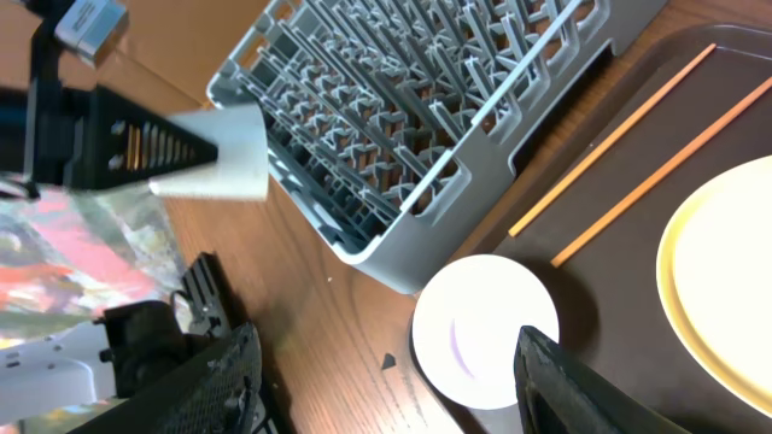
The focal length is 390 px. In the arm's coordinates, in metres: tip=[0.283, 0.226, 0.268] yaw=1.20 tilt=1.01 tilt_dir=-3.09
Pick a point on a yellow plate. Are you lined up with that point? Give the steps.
Yellow plate: at (714, 254)
Spot straight below the gripper: (573, 392)
Error right in the picture ~ 0.114 m
Error up in the picture ~ 0.091 m
Picture right, in the arm's axes = (cos(yaw), sin(yaw)) = (cos(1.20), sin(1.20)) = (0.362, 0.932)
Picture up, in the arm's axes = (-sin(yaw), cos(yaw)) = (-0.932, 0.362)
Move = error right * picture right + error up * picture up = 0.114 * (0.362, 0.932) + 0.091 * (-0.932, 0.362) = (-0.044, 0.139) m
New position = tip + move = (0.283, 0.226) + (-0.044, 0.139) = (0.239, 0.365) m
Length of the move = sqrt((-0.044)**2 + 0.139**2) = 0.146 m
Lined up (within 0.02 m)? 0.146 >= 0.02, so no
